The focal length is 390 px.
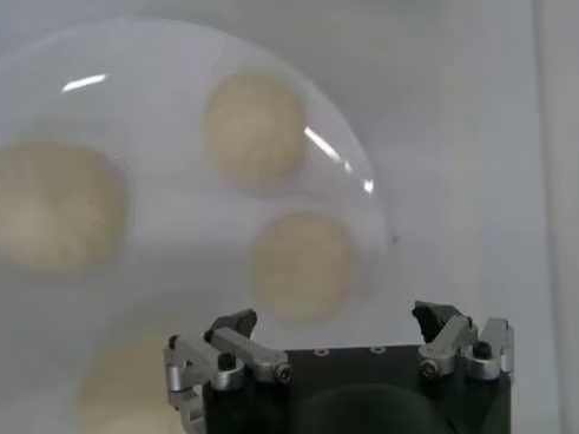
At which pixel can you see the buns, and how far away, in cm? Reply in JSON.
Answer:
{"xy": [301, 262], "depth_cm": 32.2}

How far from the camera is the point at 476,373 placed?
0.142 metres

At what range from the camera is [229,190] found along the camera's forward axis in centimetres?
30.9

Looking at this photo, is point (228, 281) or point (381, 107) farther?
point (381, 107)

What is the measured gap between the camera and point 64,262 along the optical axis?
0.866 ft

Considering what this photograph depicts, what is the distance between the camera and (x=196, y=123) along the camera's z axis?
0.304m

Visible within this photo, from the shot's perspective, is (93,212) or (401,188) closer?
(93,212)

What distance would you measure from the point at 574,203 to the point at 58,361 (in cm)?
50.5

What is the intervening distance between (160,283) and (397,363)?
7.55 inches

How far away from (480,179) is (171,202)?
317mm

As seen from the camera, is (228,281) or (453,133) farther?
(453,133)

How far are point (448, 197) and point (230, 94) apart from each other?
9.35 inches

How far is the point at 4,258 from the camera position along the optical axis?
25.1 centimetres

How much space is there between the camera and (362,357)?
15.5 cm

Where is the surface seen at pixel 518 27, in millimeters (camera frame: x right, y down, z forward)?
(282, -234, 461)

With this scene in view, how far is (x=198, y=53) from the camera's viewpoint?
0.301 m

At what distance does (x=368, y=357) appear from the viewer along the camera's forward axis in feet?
0.507

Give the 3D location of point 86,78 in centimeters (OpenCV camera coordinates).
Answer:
(-13.7, -9.4, 27.3)
